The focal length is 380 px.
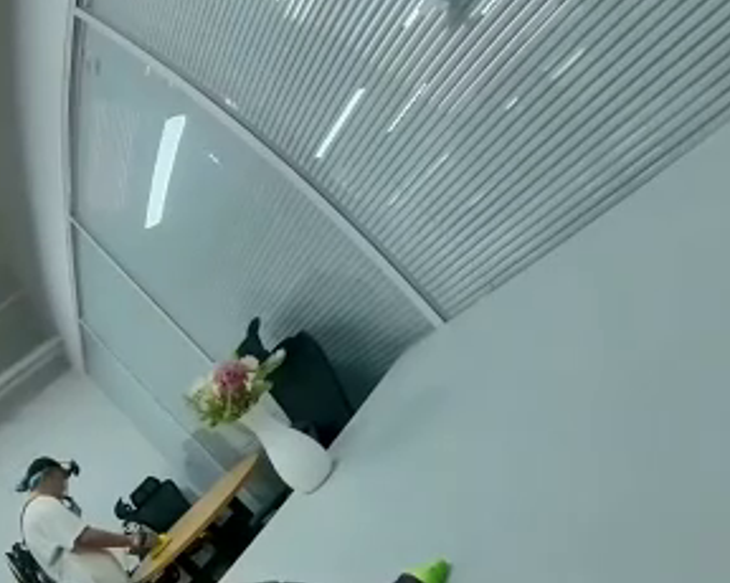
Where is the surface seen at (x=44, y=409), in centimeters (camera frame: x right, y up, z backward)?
(-329.1, -104.1, -296.5)

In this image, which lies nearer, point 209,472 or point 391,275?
point 391,275

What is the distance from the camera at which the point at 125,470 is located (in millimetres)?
3007

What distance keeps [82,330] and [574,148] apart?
3.460 meters

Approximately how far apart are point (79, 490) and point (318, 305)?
11.161ft

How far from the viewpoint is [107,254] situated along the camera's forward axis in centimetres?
187.6

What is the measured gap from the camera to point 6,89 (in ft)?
5.103

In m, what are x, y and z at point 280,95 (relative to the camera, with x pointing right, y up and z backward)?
(-0.206, 0.531, -1.004)

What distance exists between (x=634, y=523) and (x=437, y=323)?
891mm

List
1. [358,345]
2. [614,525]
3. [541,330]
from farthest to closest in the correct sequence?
1. [358,345]
2. [541,330]
3. [614,525]

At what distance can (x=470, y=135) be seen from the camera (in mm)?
844

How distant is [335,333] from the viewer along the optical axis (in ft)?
4.313

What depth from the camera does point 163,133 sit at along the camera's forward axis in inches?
49.82

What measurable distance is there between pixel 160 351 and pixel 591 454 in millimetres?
2307

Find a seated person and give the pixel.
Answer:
(54, 513)

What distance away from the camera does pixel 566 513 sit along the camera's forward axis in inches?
9.22

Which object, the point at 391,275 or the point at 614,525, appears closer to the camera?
the point at 614,525

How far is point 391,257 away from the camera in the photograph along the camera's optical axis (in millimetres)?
1080
